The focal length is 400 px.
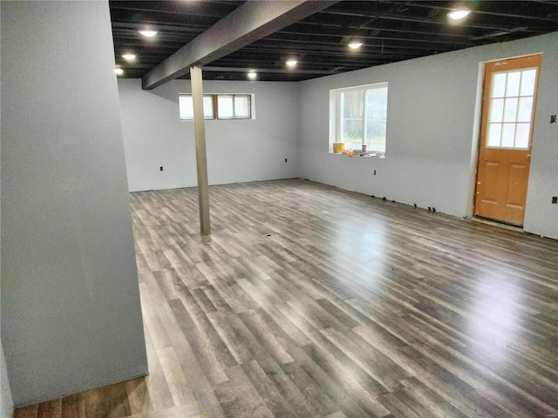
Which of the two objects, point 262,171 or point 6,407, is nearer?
point 6,407

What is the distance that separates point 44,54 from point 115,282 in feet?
4.14

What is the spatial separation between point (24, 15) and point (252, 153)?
317 inches

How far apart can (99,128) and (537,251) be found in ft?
15.2

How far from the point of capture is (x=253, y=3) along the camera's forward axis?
318cm

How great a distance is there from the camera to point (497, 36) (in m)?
4.86

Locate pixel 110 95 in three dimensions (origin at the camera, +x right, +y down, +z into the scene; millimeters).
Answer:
(-898, -605, 2143)

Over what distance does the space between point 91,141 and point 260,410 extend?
1.69m

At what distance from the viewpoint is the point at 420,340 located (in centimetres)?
276

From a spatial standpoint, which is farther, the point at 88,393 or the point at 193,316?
the point at 193,316

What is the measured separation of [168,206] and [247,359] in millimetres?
5146

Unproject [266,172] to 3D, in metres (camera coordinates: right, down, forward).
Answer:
(-0.32, -0.92, 10.27)

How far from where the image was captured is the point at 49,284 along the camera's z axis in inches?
85.7

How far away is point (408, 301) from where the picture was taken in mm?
3350

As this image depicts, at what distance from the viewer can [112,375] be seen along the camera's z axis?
2389mm

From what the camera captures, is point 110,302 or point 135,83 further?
point 135,83

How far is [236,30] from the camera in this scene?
3.51 m

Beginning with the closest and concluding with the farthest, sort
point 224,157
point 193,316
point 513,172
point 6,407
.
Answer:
point 6,407 → point 193,316 → point 513,172 → point 224,157

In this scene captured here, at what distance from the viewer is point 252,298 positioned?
3473mm

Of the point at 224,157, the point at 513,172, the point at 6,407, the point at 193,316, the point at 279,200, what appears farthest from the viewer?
the point at 224,157

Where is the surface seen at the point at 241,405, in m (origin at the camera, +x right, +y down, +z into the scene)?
(-0.20, 1.06, 2.17)

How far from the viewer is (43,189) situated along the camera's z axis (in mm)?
2090

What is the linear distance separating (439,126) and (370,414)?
5.32 meters
